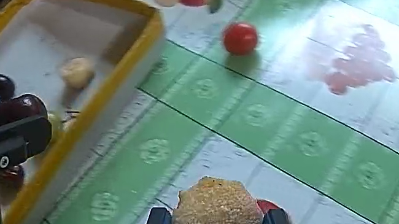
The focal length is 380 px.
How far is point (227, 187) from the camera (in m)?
0.123
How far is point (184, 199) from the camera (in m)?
0.123
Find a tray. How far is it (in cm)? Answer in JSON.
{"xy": [109, 81], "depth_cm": 27.4}
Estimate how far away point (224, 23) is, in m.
0.356
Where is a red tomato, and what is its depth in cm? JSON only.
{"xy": [239, 38], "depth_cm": 31.6}
